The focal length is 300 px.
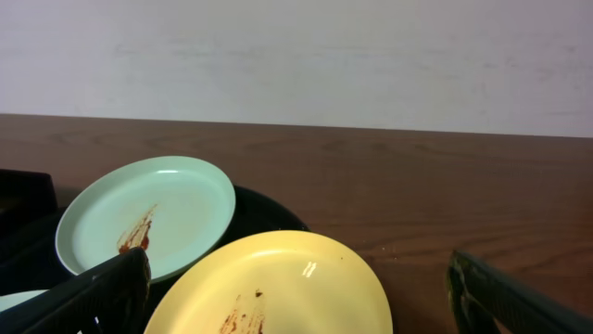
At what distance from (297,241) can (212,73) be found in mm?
409

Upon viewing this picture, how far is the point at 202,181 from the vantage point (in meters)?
0.376

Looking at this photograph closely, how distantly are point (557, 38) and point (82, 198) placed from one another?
72.8 cm

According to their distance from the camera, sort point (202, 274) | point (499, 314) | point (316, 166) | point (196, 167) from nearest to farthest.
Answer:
point (499, 314), point (202, 274), point (196, 167), point (316, 166)

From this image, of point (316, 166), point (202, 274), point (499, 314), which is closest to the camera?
point (499, 314)

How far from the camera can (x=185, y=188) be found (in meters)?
0.370

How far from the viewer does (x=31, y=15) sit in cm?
53.5

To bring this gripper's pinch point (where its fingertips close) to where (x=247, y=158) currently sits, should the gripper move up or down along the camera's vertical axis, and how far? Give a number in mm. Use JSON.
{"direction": "up", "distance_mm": 47}

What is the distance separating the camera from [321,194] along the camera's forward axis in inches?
15.76

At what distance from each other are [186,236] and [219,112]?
347 millimetres

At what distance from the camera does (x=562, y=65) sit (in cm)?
50.8

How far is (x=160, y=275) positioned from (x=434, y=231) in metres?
0.286

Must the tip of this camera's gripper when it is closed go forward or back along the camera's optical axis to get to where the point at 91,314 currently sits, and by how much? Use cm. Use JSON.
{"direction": "back", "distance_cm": 2.5}

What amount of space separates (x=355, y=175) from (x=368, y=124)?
19.2 centimetres

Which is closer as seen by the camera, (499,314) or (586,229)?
(499,314)

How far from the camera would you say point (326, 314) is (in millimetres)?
228

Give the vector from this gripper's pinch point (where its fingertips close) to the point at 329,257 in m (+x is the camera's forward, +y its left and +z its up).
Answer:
(0.167, -0.031, -0.045)

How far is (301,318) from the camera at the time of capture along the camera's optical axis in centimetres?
22.8

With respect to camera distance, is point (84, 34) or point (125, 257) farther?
point (84, 34)

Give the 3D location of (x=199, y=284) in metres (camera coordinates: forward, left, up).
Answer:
(0.249, 0.078, -0.099)

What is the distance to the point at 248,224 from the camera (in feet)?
1.123

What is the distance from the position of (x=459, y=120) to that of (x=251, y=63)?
1.340ft

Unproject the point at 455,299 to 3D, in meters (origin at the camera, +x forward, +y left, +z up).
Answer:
(0.091, -0.050, -0.041)

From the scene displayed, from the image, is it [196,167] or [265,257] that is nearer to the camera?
[265,257]

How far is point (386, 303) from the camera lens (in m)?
0.220

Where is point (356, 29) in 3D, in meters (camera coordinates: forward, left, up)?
(0.510, -0.106, 0.232)

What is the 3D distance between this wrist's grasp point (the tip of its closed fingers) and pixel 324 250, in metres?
0.179
